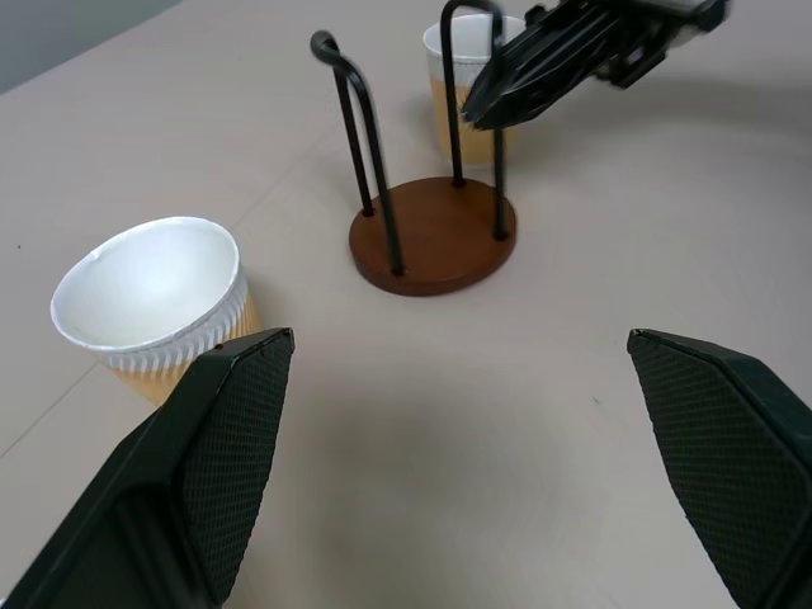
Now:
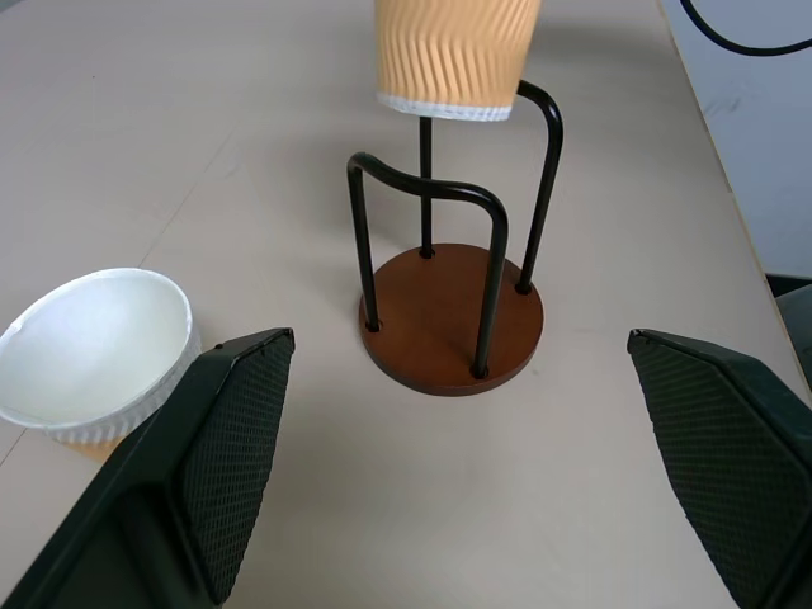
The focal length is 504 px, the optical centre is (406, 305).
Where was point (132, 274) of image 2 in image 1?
[196, 223]
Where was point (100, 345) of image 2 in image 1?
[162, 286]
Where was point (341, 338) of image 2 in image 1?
[393, 322]
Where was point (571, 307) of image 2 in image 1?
hidden
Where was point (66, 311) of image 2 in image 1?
[138, 249]
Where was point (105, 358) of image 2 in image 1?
[165, 298]
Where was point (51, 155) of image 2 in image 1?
[181, 121]
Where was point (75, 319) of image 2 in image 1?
[145, 257]
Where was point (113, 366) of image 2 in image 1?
[170, 306]
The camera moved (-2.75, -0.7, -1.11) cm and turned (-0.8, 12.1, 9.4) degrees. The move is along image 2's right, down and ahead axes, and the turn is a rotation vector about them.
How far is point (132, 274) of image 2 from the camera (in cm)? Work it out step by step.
Match in image 1: (196, 223)
Lens distortion: small
Corrected for the turn = (196, 223) rotated by (0.8, -12.1, -9.4) degrees = (43, 254)
Disparity in x = 43 - 132 = -89 px
Pixels from centre = 43 - 406 = -363 px
Depth = (focal length * move right - pixels from centre * move ahead) / disparity = (504 * (-2.75) - (-363) * (-1.11)) / (-89) = (-1386 - 402.93) / (-89) = -1788.93 / (-89) = 20.1 cm
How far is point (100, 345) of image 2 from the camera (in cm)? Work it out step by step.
Match in image 1: (162, 286)
Lens distortion: small
Corrected for the turn = (162, 286) rotated by (0.8, -12.1, -9.4) degrees = (13, 331)
Disparity in x = 13 - 100 = -87 px
Pixels from centre = 13 - 406 = -393 px
Depth = (focal length * move right - pixels from centre * move ahead) / disparity = (504 * (-2.75) - (-393) * (-1.11)) / (-87) = (-1386 - 436.23) / (-87) = -1822.23 / (-87) = 20.9 cm
